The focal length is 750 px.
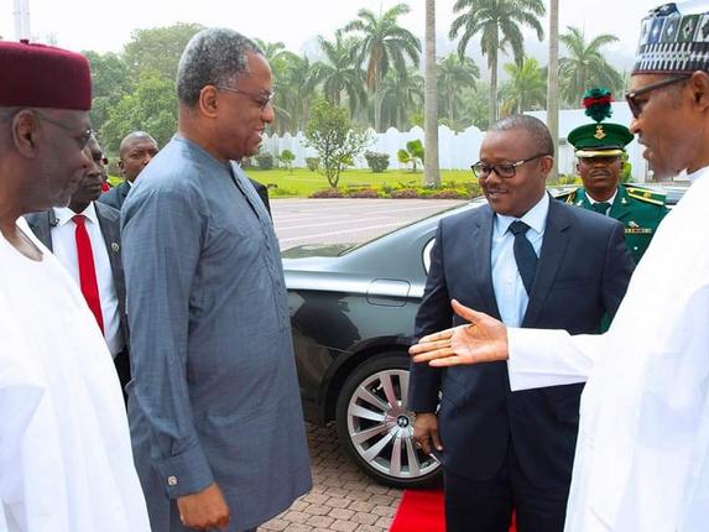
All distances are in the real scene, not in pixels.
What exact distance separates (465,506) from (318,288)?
2028 millimetres

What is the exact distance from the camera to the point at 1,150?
4.53 feet

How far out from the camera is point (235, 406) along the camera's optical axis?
2196 millimetres

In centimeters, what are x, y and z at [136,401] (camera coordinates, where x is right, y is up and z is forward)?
(-63, -39, 217)

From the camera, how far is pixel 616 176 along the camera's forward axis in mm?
4041

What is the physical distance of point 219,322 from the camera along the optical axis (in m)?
2.14

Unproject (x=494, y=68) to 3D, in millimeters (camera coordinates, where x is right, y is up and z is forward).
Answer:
(9860, 13919, 53197)

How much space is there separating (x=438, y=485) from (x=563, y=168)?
39.2m

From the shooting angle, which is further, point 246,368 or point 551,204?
point 551,204

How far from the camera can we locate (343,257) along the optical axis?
14.9 ft

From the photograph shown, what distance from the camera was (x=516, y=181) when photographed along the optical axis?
8.36 feet

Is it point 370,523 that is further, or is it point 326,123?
point 326,123

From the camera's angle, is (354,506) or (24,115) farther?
(354,506)

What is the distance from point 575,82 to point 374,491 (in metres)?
64.2

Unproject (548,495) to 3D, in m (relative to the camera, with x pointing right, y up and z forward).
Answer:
(0.63, -0.74, 2.43)

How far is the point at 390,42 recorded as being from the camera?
183 feet

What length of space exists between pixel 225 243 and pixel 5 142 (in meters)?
0.81

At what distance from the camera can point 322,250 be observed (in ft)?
16.5

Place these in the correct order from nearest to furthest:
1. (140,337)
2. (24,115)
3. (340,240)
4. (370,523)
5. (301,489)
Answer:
1. (24,115)
2. (140,337)
3. (301,489)
4. (370,523)
5. (340,240)

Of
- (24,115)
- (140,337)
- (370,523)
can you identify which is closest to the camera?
(24,115)

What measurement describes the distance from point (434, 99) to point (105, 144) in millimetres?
29473

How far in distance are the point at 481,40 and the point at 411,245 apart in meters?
47.9

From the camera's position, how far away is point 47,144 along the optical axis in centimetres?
143
